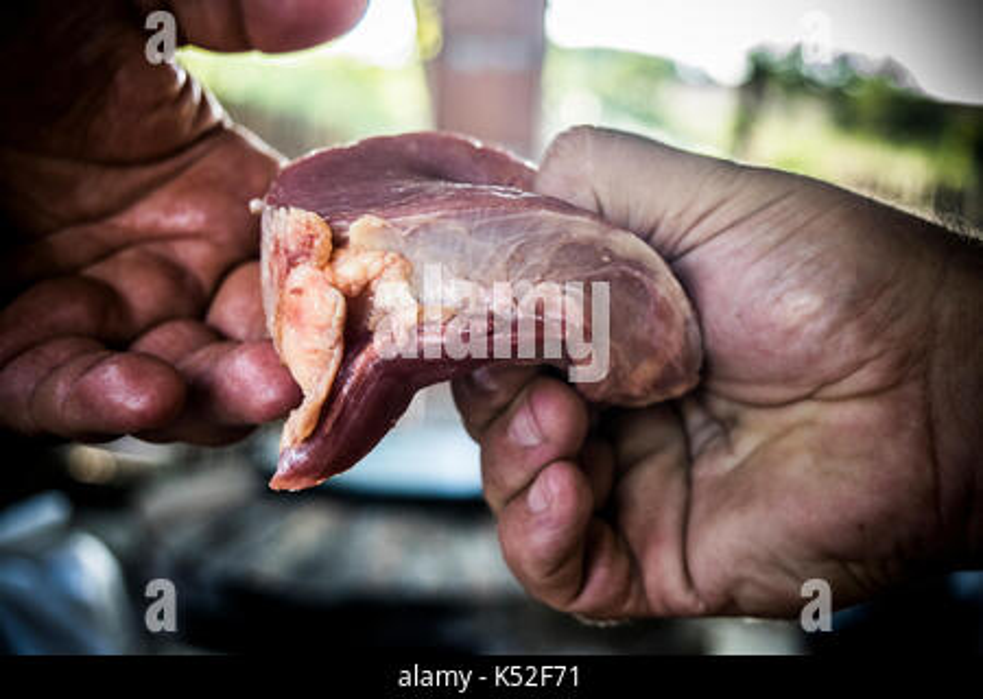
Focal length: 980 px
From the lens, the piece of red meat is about 0.22 m away.
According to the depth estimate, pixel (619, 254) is 0.23 m from the camera.
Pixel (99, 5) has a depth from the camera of 0.26 m.
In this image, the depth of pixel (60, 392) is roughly 0.24 m.
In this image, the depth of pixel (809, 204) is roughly 0.25 m.
